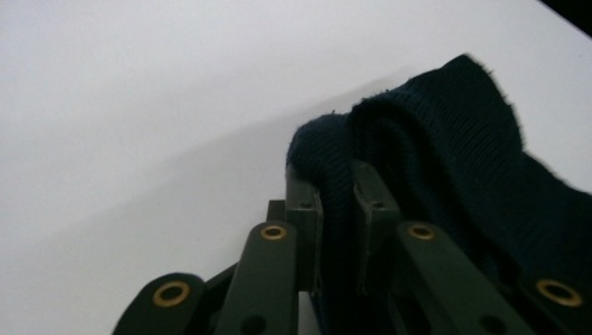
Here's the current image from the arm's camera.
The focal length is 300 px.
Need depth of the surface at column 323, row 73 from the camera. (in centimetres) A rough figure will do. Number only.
23

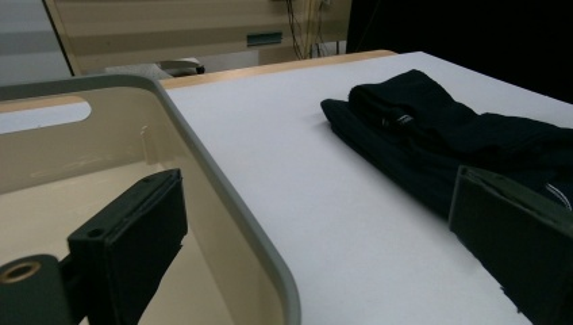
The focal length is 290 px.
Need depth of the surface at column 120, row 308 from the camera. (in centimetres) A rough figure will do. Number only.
6

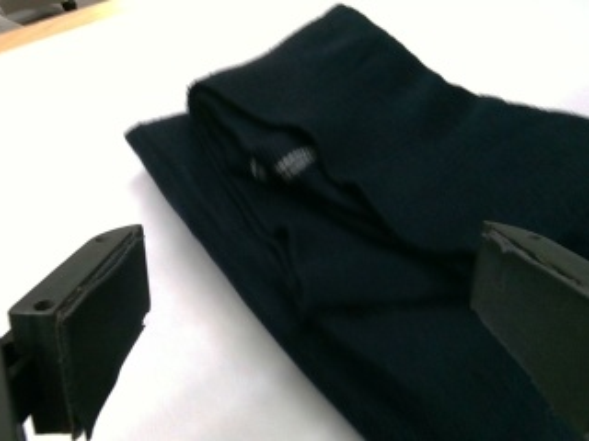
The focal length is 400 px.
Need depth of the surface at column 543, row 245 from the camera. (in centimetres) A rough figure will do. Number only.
9

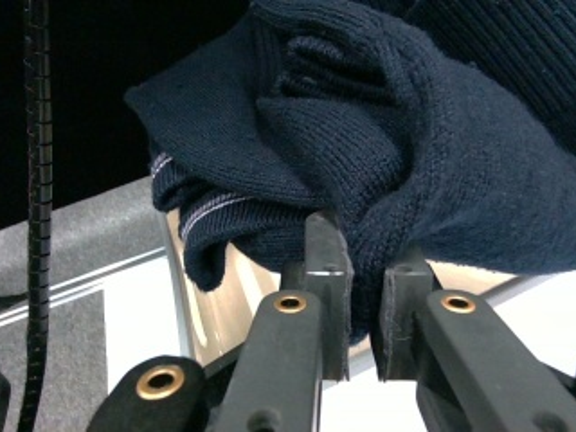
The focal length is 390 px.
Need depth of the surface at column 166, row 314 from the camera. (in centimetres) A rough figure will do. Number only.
31

